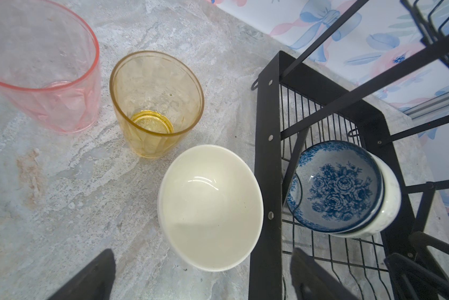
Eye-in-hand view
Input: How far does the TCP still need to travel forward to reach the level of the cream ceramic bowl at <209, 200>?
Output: Roughly 4.9 in
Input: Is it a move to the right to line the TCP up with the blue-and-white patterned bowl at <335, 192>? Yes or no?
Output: Yes
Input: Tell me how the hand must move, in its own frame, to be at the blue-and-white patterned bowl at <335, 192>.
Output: Right 7.8 in, then down 3.0 in, then forward 5.8 in
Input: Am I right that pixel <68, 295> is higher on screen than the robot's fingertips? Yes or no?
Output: No
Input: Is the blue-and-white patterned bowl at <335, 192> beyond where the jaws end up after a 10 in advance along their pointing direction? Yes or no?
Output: No
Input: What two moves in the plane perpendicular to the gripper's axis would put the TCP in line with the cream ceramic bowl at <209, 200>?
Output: Right 0.4 in, then down 2.6 in
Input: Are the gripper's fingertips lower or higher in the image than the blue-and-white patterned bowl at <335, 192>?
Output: Lower
